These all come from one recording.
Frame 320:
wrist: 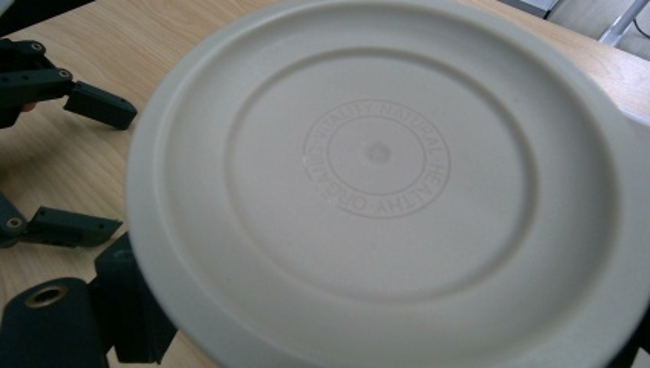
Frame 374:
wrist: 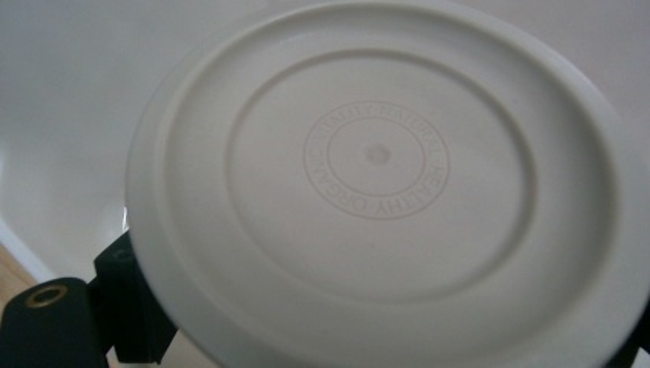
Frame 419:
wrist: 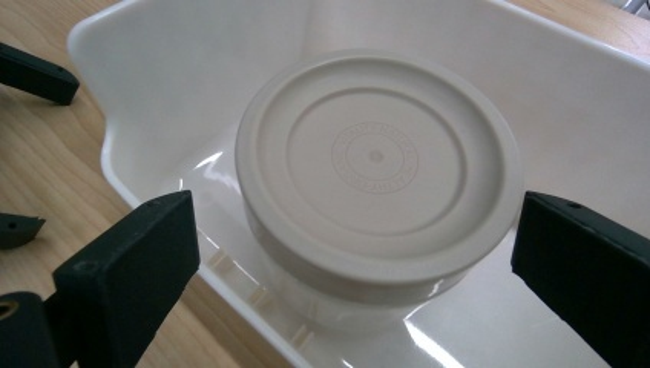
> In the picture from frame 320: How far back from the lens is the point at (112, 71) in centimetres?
Roughly 29.1 cm
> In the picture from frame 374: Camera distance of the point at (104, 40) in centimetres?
Roughly 20.1 cm
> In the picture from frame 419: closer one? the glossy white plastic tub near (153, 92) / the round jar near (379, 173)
The round jar
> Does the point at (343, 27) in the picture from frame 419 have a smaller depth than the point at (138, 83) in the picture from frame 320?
Yes
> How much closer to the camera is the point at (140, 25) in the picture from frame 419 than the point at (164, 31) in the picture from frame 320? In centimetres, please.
19.8 cm
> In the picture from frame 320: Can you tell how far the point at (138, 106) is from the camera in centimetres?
Roughly 26.8 cm
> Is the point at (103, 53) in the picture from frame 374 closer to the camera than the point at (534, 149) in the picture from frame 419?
No
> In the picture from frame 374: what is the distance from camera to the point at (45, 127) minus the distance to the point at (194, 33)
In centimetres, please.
Roughly -3.4 cm
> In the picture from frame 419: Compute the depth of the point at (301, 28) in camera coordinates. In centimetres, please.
Roughly 19.9 cm
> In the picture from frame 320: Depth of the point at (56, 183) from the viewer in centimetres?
Roughly 22.6 cm
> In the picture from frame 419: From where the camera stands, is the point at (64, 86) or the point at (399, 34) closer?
The point at (399, 34)
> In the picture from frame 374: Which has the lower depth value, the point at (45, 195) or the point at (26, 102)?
The point at (45, 195)
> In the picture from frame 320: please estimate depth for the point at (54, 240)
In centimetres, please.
Roughly 17.7 cm
